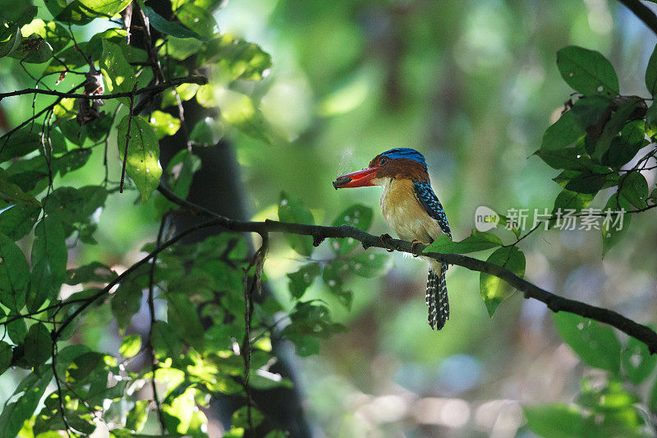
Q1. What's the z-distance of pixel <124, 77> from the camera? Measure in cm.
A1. 80.5

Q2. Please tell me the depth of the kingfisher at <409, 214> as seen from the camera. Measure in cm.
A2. 96.3

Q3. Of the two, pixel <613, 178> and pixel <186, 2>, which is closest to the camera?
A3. pixel <613, 178>

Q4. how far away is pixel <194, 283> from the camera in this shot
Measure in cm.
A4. 101.6

